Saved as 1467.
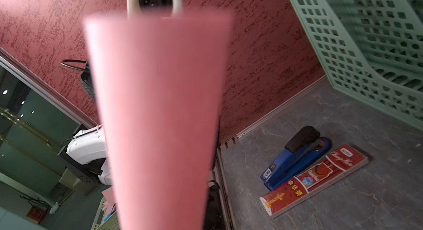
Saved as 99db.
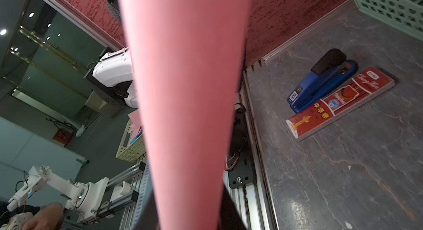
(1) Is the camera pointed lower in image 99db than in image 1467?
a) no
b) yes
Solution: b
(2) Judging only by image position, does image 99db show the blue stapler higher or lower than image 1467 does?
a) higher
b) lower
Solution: a
